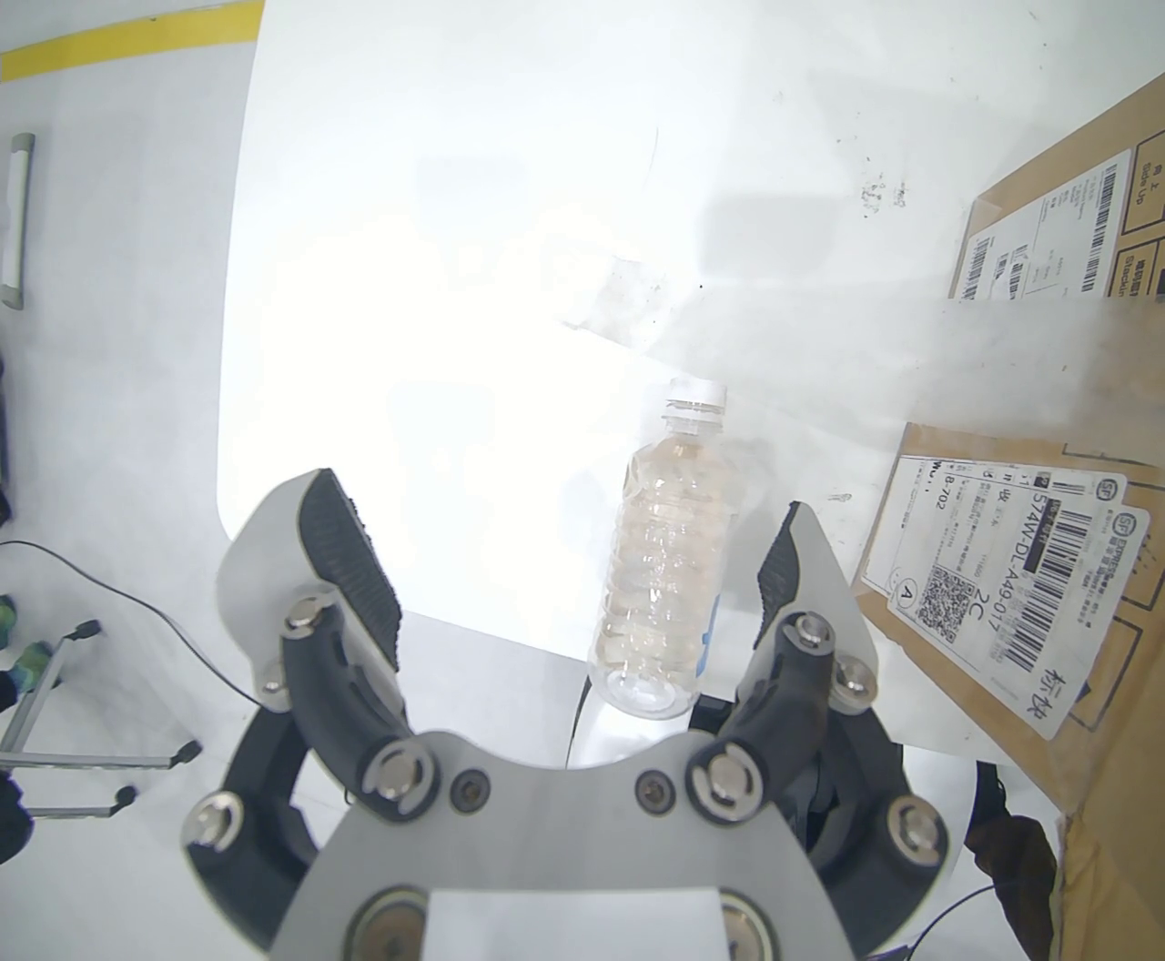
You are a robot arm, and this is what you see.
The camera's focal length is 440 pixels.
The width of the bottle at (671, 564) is 0.06 metres.
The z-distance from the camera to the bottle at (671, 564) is 0.22 metres.
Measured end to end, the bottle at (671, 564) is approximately 0.18 metres.
